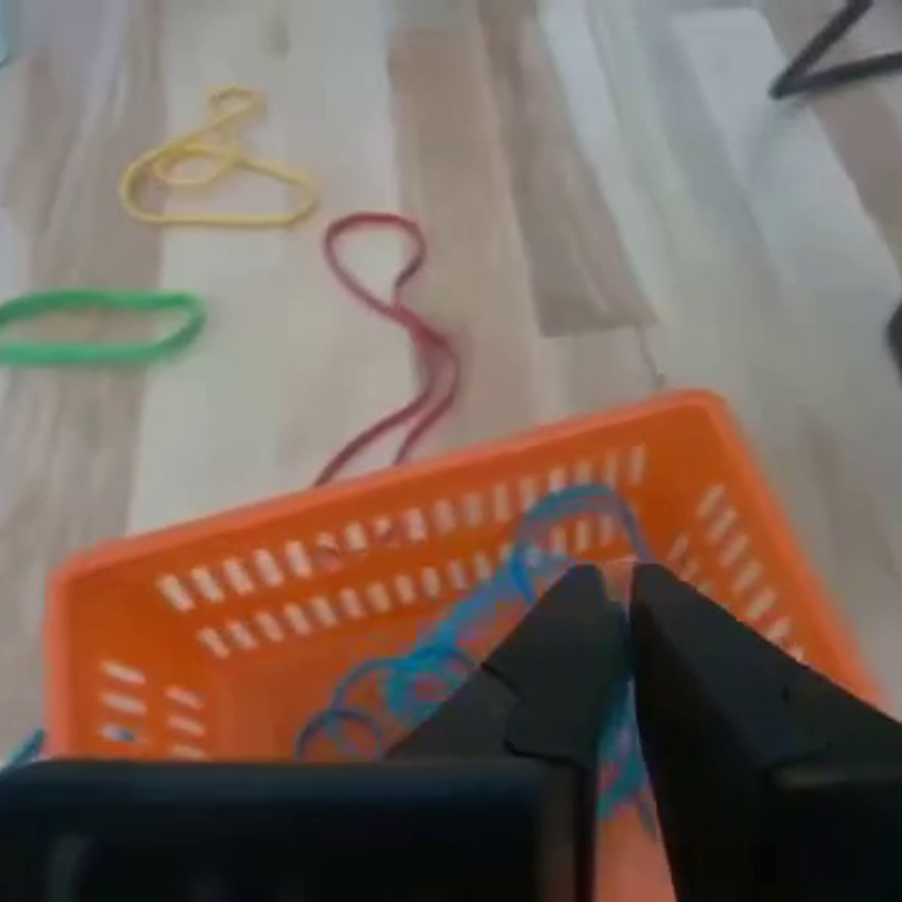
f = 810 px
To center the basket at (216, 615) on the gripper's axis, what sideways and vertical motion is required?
left: 0.089 m and down: 0.048 m
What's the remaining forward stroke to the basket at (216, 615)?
0.073 m
